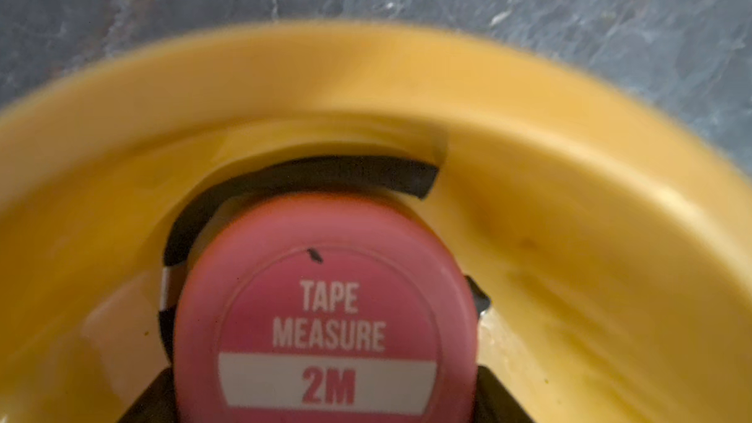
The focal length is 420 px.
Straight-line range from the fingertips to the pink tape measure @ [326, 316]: 3 cm.
